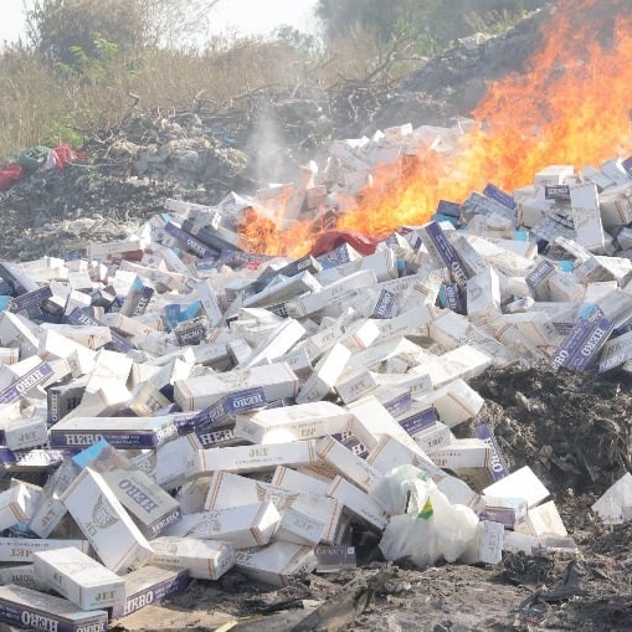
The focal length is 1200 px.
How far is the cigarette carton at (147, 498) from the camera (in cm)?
464.8
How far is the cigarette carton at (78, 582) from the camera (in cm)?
405.5
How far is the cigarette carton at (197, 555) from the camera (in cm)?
430.5
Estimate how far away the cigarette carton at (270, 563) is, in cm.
434.0
